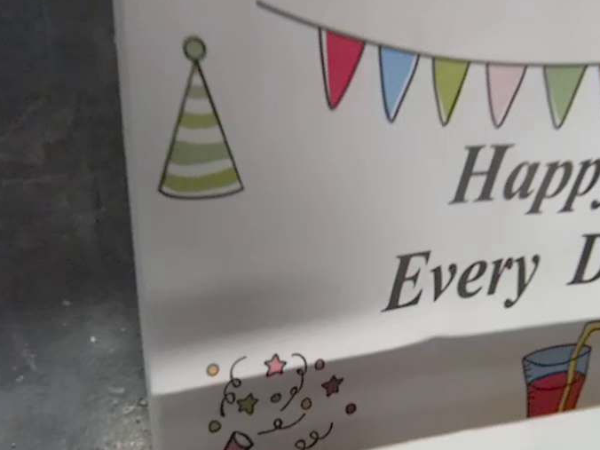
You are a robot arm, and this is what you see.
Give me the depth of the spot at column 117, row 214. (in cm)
About 13.4 cm
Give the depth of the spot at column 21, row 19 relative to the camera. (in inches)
About 4.9 in
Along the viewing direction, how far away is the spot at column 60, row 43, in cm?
About 12.7 cm
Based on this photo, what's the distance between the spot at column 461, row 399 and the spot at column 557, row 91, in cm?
About 7.9 cm
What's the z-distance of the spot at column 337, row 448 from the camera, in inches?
About 6.1 in
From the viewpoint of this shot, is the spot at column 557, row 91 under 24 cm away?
Yes
